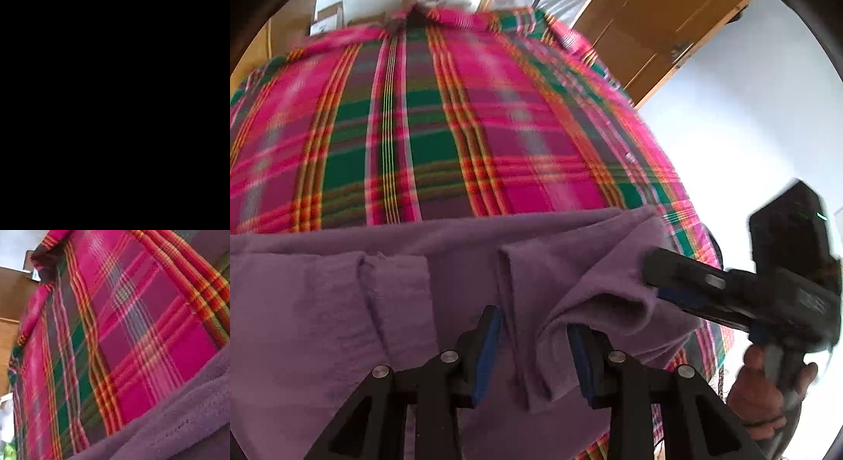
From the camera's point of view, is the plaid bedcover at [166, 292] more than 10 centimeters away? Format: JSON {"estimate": true}
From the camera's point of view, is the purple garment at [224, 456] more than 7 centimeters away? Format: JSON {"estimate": true}
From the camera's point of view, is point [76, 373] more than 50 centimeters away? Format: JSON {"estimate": false}
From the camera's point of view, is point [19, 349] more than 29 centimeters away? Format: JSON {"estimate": true}
